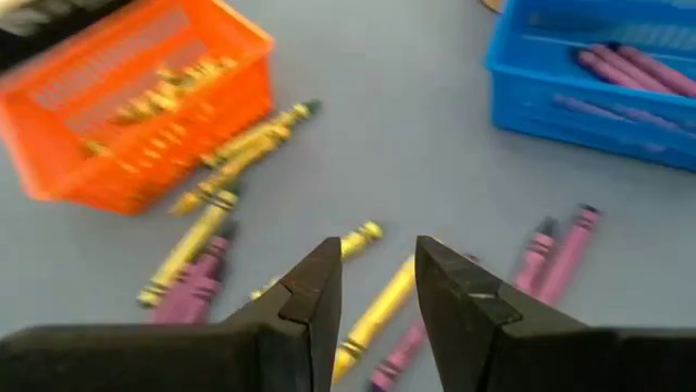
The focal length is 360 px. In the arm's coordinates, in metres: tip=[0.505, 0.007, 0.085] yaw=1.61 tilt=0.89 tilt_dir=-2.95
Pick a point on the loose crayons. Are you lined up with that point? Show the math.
Loose crayons: at (389, 302)
Going straight down, the gripper lands at: (396, 309)
Gap right in the image ≈ -0.003 m
Gap up in the image ≈ 0.003 m
Image right, in the arm's axes = (cos(yaw), sin(yaw)) = (cos(1.61), sin(1.61)) = (-0.039, 0.999)
Image up, in the arm's axes = (-sin(yaw), cos(yaw)) = (-0.999, -0.039)
Move = gap right · image right + gap up · image up = -0.003 · (-0.039, 0.999) + 0.003 · (-0.999, -0.039) = (-0.003, -0.003) m
Goal = tip + move = (0.505, 0.007) + (-0.003, -0.003) = (0.502, 0.004) m
Distance to move = √((-0.003)² + (-0.003)²) = 0.004 m
Lined up (within 0.02 m)? 0.004 < 0.02, so yes
